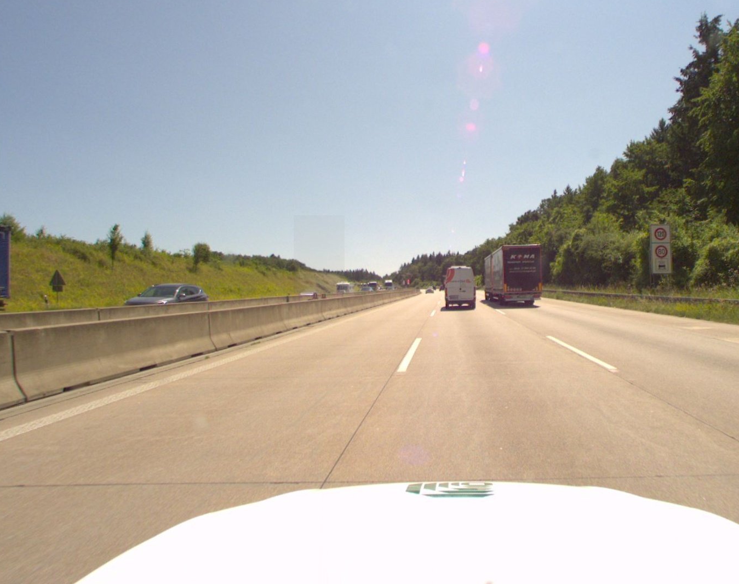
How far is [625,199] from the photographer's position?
6961 cm

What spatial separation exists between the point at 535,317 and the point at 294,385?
17119 mm

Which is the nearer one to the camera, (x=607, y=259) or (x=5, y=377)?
(x=5, y=377)

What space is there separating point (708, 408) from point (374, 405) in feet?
13.4

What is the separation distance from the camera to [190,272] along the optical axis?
7337 centimetres

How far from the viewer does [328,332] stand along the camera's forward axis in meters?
19.3

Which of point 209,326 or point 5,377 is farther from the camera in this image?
point 209,326

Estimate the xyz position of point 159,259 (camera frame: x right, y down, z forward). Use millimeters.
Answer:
(-24484, -3867, 67879)

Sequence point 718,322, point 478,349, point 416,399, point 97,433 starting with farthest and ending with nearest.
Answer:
point 718,322, point 478,349, point 416,399, point 97,433

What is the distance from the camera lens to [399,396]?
7393 mm

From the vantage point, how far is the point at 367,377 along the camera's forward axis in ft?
29.8

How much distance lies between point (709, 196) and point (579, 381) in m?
53.3

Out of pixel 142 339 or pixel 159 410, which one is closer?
pixel 159 410

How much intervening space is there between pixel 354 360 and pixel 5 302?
20571 mm

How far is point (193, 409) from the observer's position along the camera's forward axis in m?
7.31

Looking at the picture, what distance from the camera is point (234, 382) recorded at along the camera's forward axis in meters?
9.20

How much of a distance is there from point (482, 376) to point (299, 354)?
17.8 ft

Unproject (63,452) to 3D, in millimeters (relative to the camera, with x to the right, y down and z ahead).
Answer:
(-2871, 1522, 5617)

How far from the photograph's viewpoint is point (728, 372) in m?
7.98

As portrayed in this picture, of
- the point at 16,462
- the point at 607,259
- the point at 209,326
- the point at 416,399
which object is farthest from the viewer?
the point at 607,259

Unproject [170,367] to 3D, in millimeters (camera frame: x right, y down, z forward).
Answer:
(-3993, 1523, 11712)

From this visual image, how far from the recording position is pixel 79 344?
31.3 ft

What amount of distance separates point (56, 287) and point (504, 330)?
107ft
